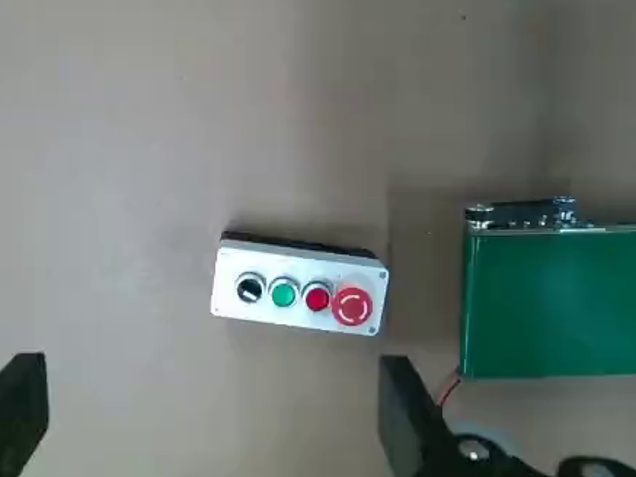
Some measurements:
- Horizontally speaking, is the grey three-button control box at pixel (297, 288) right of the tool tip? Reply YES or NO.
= YES
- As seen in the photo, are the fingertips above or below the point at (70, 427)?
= above
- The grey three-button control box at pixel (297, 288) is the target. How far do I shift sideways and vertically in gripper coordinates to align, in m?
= right: 0.051 and down: 0.104
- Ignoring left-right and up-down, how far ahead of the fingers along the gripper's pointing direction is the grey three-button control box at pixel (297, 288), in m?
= 0.388
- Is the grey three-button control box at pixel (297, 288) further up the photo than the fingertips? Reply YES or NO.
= YES
